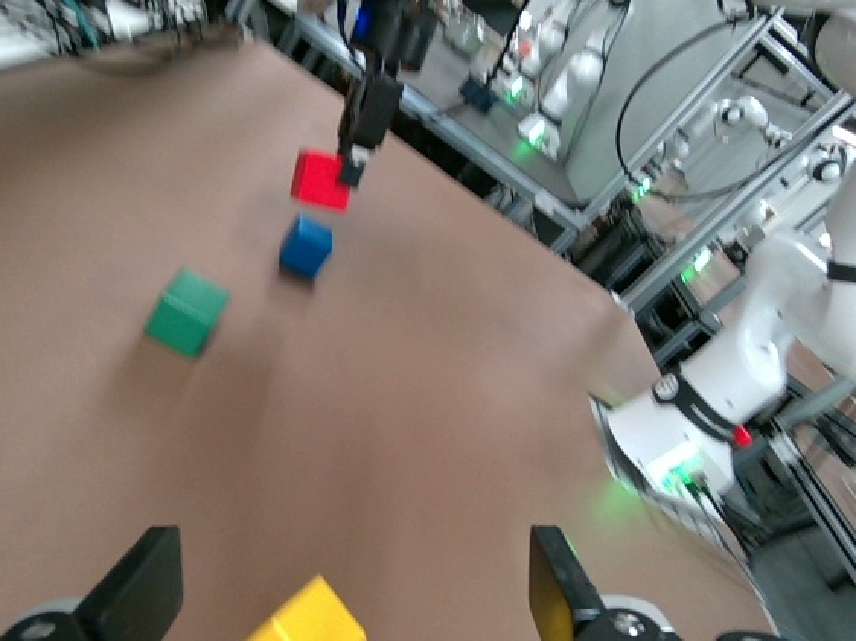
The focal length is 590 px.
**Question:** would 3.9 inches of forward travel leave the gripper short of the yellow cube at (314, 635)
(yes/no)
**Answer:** Yes

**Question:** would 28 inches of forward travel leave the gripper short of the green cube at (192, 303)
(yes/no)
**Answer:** No

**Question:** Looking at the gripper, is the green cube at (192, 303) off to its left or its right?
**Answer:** Left

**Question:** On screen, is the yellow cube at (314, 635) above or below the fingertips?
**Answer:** Below

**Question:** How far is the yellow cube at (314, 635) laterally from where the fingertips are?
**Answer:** 4.2 centimeters left

